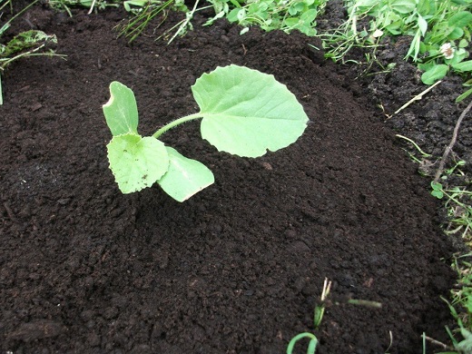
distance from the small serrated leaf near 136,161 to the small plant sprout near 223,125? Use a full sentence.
The distance from the small serrated leaf near 136,161 to the small plant sprout near 223,125 is 7.5 cm.
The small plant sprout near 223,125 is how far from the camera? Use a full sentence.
Judging by eye, the small plant sprout near 223,125 is 52.0 cm from the camera.
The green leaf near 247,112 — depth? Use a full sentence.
The distance between the lens and the green leaf near 247,112 is 51.9 cm.
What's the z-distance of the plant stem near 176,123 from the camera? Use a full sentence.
The plant stem near 176,123 is at a depth of 53.3 cm.
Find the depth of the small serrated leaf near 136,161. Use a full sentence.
The distance from the camera to the small serrated leaf near 136,161 is 50.1 cm.
